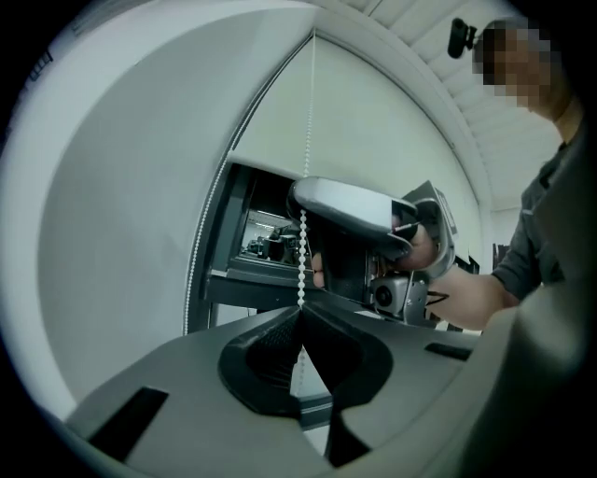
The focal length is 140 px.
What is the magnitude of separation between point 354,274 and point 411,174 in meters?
0.52

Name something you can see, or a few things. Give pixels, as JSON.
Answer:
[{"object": "chain", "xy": [302, 251]}]

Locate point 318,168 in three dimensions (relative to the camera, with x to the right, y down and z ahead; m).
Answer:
(0.041, -0.145, 0.279)

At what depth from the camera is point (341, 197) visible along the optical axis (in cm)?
9.3

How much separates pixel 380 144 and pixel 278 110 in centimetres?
32.3

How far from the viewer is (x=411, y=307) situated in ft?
0.32

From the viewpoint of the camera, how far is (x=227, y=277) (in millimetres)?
276

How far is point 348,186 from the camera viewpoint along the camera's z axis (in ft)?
0.30

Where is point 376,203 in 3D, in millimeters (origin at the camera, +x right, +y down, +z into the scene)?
(56, -24, 93)

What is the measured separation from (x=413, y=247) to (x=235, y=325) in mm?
148

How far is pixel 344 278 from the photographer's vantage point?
5.35 inches

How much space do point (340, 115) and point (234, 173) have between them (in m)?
0.34

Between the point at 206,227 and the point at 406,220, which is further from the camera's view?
the point at 206,227

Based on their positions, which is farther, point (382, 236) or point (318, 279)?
point (318, 279)

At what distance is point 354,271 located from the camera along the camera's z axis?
0.14 meters

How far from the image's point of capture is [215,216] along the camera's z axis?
0.26 metres

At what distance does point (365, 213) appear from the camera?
9.3 cm

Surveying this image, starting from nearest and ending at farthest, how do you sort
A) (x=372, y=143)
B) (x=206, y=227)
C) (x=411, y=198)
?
(x=411, y=198)
(x=206, y=227)
(x=372, y=143)
